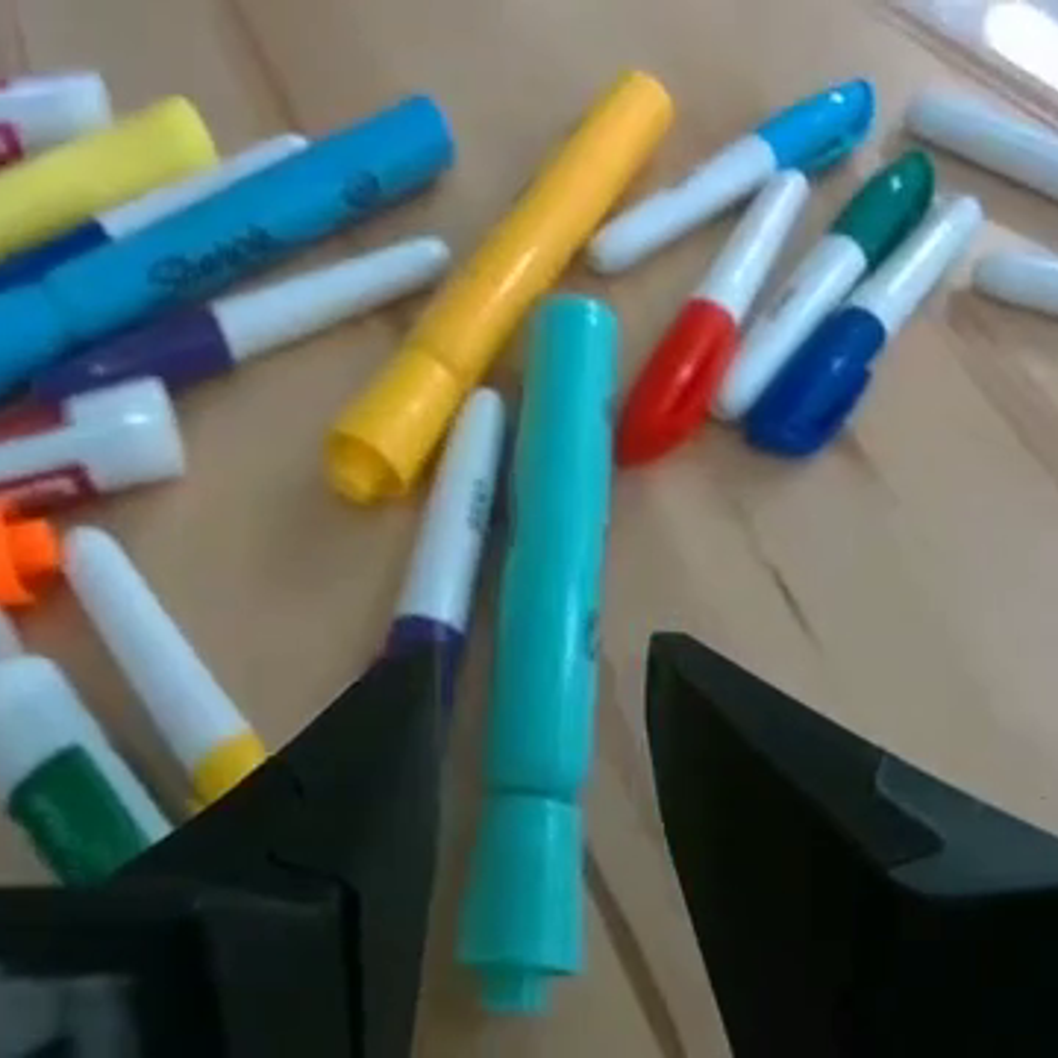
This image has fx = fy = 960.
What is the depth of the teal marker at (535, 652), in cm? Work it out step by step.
Physical span ≈ 1.6 cm
Edge pixels: (495, 648), (595, 658)
Span in the image = √((595 - 495)² + (658 - 648)²) = 100 px
Distance from the camera = focal length · physical span / span in the image = 960 · 1.6 / 100 = 15.4 cm
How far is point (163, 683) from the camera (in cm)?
15.6
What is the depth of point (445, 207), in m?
0.219
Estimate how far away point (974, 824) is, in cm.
6.6
